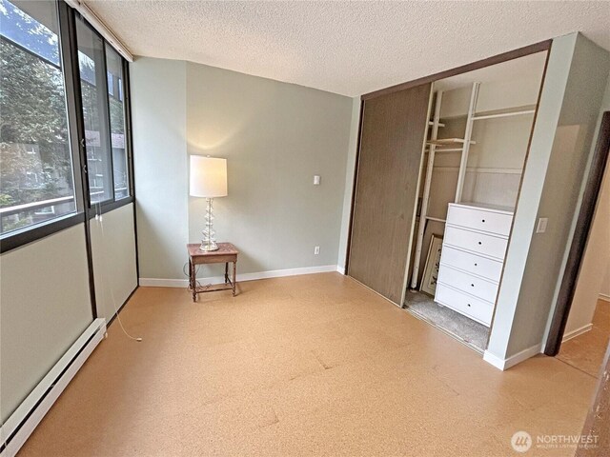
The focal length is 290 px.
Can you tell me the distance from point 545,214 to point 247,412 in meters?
2.31

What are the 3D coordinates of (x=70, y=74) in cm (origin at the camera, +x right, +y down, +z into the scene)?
(-146, -96, 182)

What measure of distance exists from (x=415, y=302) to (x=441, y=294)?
11.5 inches

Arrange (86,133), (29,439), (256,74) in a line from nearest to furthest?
(29,439) < (86,133) < (256,74)

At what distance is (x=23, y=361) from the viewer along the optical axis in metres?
1.43

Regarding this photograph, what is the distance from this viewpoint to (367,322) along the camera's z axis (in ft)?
9.04

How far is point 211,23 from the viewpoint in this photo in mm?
2014

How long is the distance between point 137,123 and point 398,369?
315 cm

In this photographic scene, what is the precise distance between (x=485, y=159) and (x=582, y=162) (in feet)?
3.17

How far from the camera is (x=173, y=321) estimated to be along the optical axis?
2.55 meters

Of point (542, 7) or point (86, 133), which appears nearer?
point (542, 7)

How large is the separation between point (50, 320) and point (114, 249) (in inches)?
37.8

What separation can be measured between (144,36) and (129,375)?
2.49m

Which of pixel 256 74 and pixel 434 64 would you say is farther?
pixel 256 74

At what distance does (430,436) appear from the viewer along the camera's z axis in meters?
1.57

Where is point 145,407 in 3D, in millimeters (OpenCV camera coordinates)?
(-894, 1001, 1637)

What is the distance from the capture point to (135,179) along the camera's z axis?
2938 mm

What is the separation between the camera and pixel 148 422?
154cm

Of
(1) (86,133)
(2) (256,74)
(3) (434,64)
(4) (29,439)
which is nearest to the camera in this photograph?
(4) (29,439)

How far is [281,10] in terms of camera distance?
1.79 m

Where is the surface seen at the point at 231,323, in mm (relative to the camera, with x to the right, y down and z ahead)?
(-653, 838, 2582)

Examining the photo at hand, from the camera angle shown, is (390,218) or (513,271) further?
(390,218)

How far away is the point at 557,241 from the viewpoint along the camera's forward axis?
7.12ft
